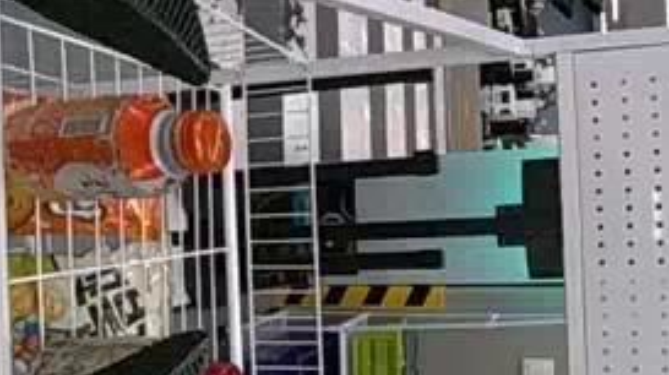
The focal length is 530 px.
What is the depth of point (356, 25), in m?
3.524
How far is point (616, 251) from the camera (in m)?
0.484
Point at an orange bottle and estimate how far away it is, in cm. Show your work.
Position in the image: (111, 145)
Opposite edges: (116, 96), (121, 196)
Span in pixels = √((121 - 116)² + (196 - 96)²) = 100 px
True span ≈ 6.2 cm
Depth = focal length × true span / span in pixels = 530 × 6.2 / 100 = 32.9 cm
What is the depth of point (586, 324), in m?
0.487
